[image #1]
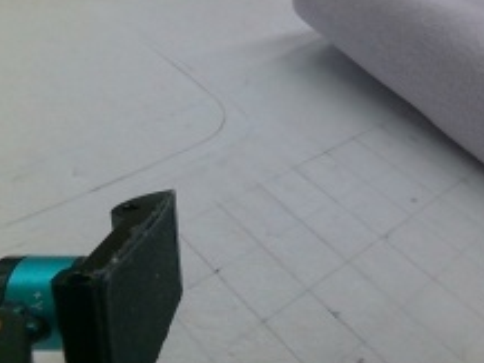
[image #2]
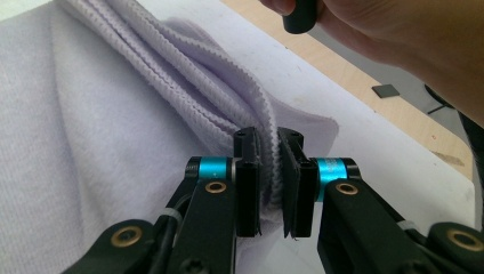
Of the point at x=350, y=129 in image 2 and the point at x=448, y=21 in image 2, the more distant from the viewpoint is the point at x=350, y=129 in image 2.
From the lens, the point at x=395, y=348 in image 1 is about 14.2 cm away.
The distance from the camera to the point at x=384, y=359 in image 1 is 13.9 cm.
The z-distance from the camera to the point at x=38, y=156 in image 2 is 14.6 cm.
